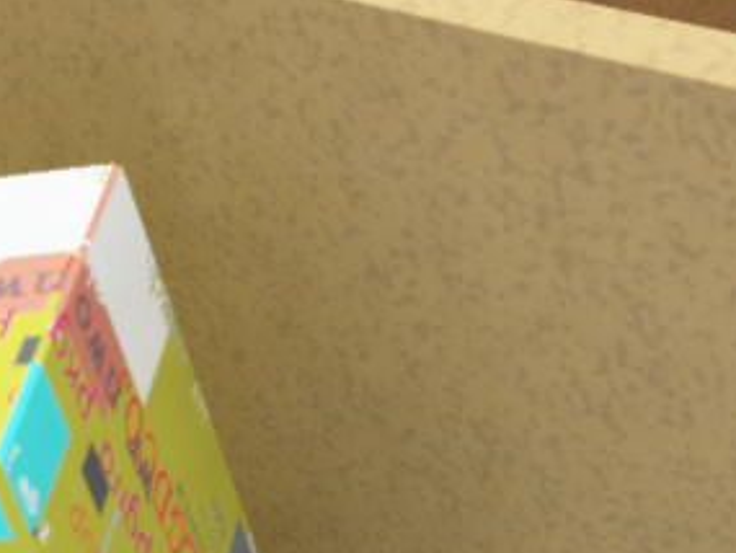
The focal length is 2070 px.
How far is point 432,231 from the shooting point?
27.4 centimetres

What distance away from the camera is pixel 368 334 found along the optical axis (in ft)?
0.98

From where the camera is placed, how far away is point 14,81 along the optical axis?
0.33 metres

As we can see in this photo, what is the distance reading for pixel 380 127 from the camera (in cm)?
26.8

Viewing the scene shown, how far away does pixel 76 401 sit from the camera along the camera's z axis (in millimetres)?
242
